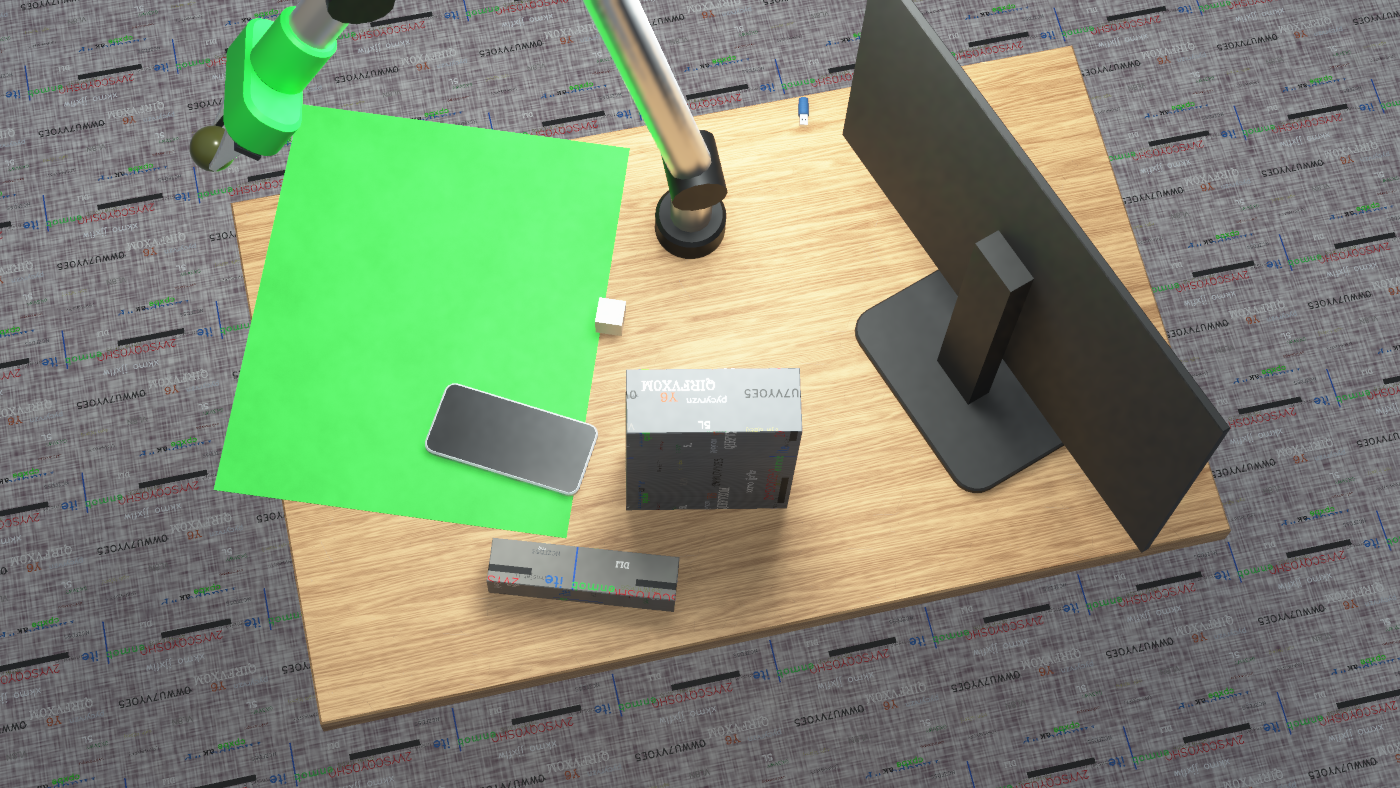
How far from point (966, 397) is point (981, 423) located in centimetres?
2.9

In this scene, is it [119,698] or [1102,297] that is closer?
[1102,297]

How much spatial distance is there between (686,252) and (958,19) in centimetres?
130.7

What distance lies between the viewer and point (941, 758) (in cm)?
308.0

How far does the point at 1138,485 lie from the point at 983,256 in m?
0.25

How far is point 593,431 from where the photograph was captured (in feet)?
7.43

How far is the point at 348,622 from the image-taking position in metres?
2.20

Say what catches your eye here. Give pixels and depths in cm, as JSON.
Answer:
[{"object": "phone", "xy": [511, 439], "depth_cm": 226.0}, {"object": "box", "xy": [711, 438], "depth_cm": 206.8}]

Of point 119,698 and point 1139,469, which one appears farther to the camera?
point 119,698

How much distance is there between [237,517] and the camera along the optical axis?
317.4 centimetres

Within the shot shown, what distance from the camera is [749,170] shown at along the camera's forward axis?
7.831 feet

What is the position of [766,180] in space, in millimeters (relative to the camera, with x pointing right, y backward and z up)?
(68, -2383, 219)

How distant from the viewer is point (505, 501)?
2.25 meters

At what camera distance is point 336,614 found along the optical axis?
7.215 ft

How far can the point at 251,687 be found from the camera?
3.09 meters

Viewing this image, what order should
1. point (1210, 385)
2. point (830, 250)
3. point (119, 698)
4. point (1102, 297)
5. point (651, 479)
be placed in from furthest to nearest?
point (1210, 385)
point (119, 698)
point (830, 250)
point (651, 479)
point (1102, 297)

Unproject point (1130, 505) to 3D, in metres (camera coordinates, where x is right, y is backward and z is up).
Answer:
(0.391, -2.113, -0.101)

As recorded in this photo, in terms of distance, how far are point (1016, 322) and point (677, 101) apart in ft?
1.22
